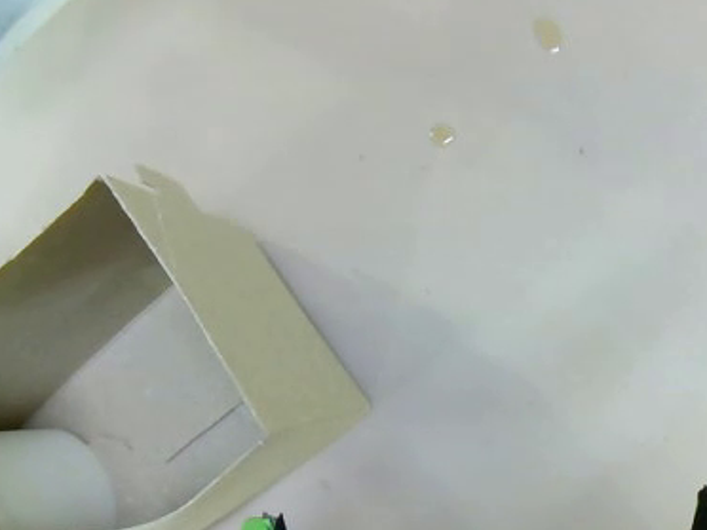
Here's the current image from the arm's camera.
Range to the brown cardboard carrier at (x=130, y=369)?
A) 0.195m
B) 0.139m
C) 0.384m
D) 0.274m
D)
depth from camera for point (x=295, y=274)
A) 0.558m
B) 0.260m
B)
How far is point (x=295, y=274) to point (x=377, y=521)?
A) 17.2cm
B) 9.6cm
B)
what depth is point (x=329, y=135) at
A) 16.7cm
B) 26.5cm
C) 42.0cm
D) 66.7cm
B)
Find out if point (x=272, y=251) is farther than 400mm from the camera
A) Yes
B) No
B)
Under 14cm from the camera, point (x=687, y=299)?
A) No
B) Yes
A)
